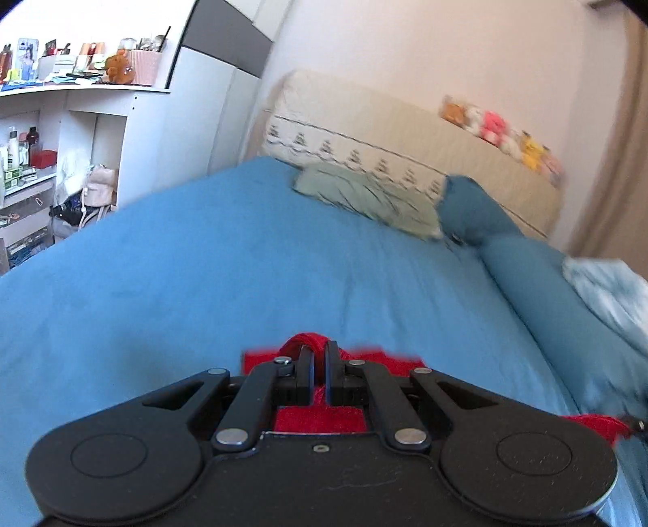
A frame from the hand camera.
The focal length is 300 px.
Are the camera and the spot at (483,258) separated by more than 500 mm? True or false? true
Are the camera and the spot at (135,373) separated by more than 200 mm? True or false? true
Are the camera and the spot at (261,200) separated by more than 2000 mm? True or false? false
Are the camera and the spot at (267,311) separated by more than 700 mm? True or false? false
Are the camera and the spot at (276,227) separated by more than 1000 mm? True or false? false
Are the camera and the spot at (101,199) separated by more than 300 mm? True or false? true
